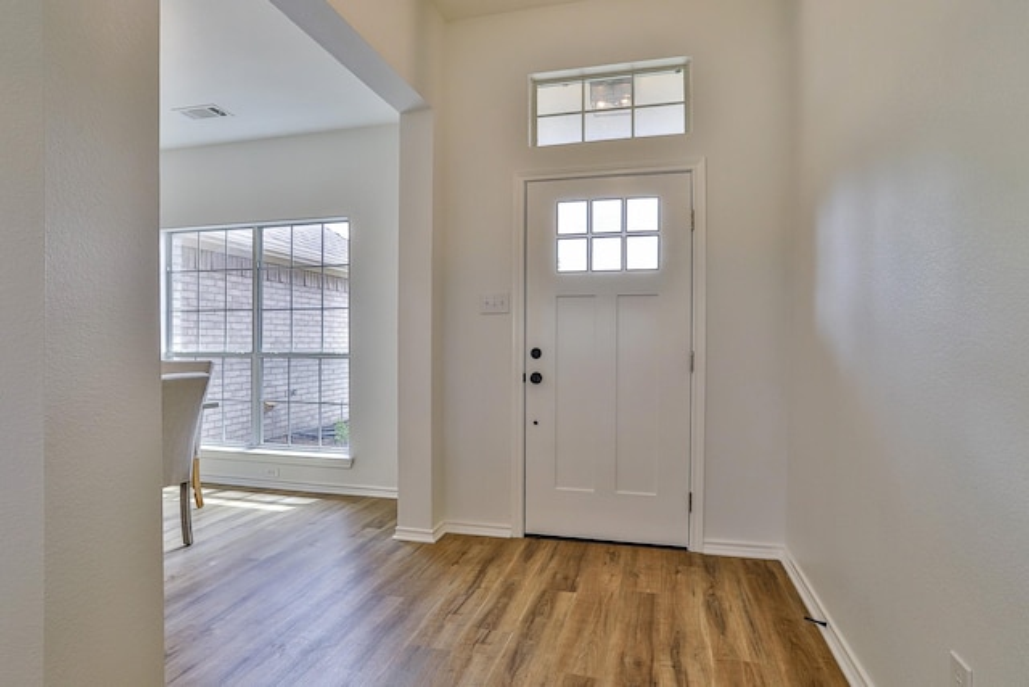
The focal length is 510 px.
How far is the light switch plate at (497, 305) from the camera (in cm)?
294.5
